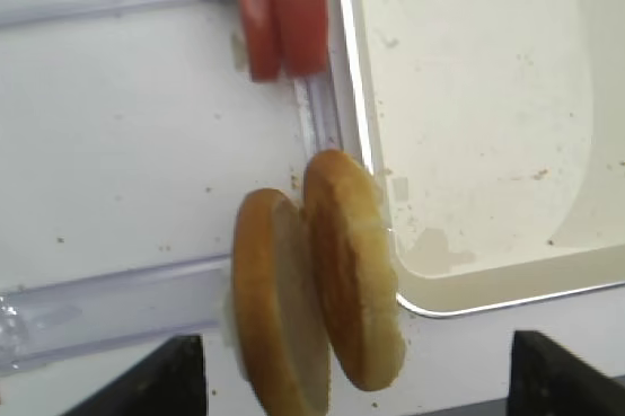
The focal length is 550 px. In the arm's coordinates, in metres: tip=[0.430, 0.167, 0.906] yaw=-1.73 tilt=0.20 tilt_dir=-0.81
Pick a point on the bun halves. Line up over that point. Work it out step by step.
Bun halves: pixel (308, 286)
Going straight down, the gripper lands at: (332, 290)
Gap right in the picture ≈ -0.006 m
Gap up in the picture ≈ -0.004 m
Picture right, in the arm's axes = (cos(yaw), sin(yaw)) = (cos(-1.73), sin(-1.73)) = (-0.159, -0.987)
Picture up, in the arm's axes = (-sin(yaw), cos(yaw)) = (0.987, -0.159)
Move = gap right × picture right + gap up × picture up = -0.006 × (-0.159, -0.987) + (-0.004) × (0.987, -0.159) = (-0.003, 0.007) m
New position = tip + move = (0.430, 0.167) + (-0.003, 0.007) = (0.427, 0.174) m
Distance to move = √((-0.003)² + 0.007²) = 0.008 m
Lined up before the move (within 0.02 m)? 0.008 < 0.02, so yes
